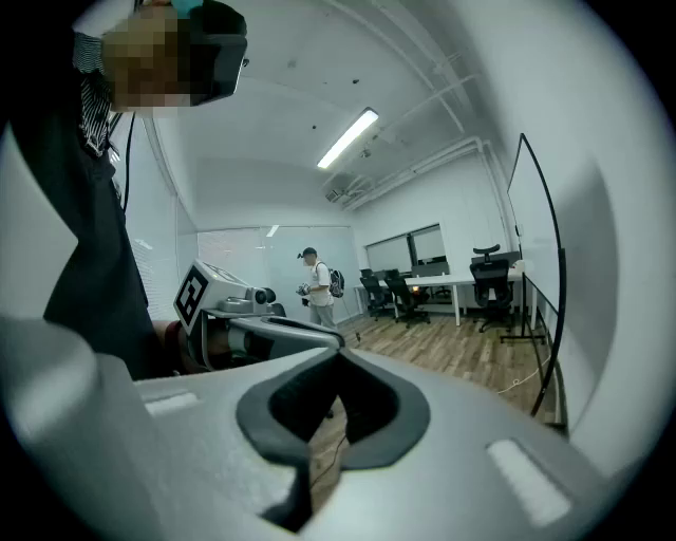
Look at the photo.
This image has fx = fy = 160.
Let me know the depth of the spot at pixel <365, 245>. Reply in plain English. Depth: 4.64 metres.
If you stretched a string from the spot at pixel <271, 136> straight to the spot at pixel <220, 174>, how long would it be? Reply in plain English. Looks like 1.51 metres.
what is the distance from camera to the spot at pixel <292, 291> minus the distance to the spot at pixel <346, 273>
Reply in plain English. Close to -0.85 metres.
